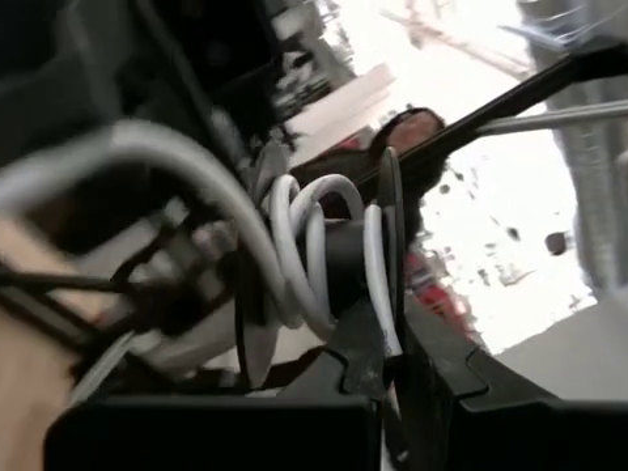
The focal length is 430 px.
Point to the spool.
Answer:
(342,267)

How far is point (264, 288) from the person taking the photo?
113 mm

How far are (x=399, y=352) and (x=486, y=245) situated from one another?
4168 mm

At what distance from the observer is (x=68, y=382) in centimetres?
76.6

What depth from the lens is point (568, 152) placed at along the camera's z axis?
2736 millimetres

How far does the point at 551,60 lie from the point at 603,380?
2.012m

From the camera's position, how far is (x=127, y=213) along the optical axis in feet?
0.488

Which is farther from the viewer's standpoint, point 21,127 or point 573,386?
point 573,386

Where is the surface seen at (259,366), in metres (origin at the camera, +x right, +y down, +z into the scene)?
(-0.014, 0.036, 0.115)

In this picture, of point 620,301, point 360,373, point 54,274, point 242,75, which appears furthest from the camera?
point 620,301

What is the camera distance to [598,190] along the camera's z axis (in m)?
2.810

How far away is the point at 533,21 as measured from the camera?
2.371 m

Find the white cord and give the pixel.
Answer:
(297, 249)

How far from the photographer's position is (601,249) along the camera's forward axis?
3.030m

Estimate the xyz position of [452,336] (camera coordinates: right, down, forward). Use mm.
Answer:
(26, 19, 76)

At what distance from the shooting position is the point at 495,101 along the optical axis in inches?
26.57

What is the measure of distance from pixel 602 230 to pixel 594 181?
0.424m

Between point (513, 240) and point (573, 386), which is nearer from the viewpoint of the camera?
point (573, 386)

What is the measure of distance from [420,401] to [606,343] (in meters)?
3.333
